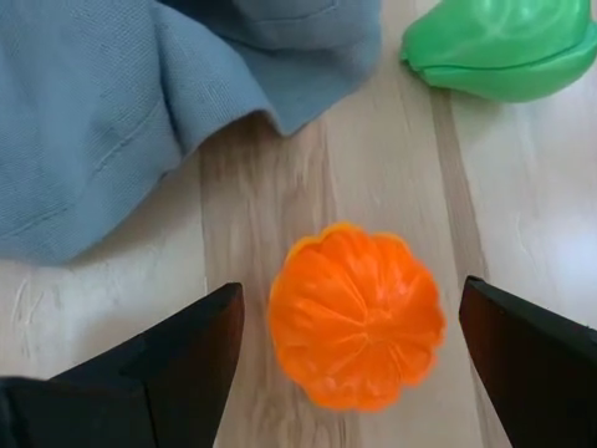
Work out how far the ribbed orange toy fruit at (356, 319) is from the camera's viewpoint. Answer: It's 4.1 in away.
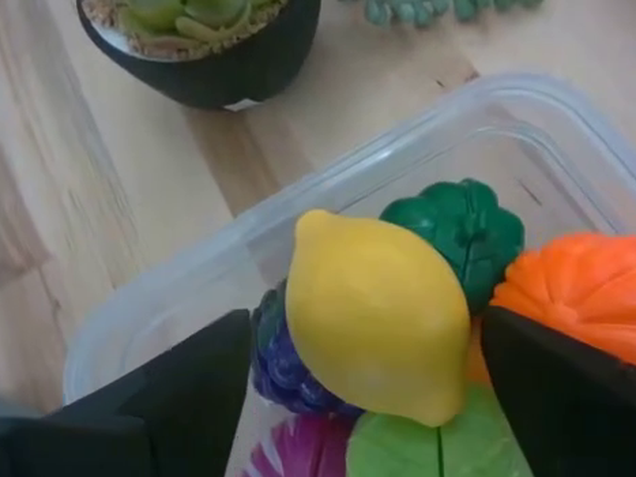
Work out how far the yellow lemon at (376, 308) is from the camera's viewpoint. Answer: It's 3.8 in away.
